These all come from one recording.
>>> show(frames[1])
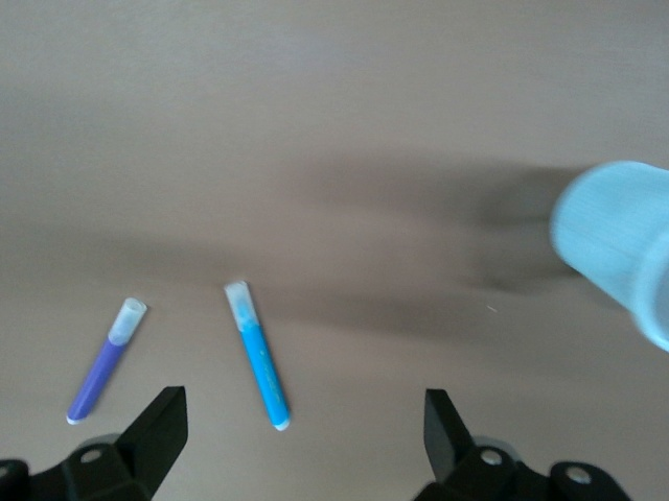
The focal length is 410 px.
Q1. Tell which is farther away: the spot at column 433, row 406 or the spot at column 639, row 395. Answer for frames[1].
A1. The spot at column 639, row 395.

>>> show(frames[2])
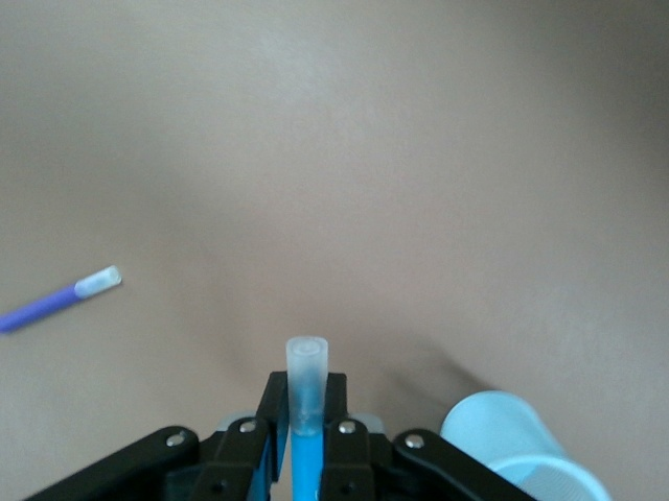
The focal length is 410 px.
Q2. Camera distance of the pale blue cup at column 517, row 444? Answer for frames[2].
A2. Roughly 250 mm.

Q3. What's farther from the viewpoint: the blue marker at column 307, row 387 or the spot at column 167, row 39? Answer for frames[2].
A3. The spot at column 167, row 39 is further.

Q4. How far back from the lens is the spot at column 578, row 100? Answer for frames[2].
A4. I'd say 304 mm.

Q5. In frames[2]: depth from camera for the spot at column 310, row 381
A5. I'd say 145 mm.

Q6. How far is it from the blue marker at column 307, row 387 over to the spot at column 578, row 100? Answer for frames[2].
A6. Looks like 299 mm.

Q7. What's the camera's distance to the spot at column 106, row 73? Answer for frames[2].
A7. The camera is 345 mm from the spot at column 106, row 73.

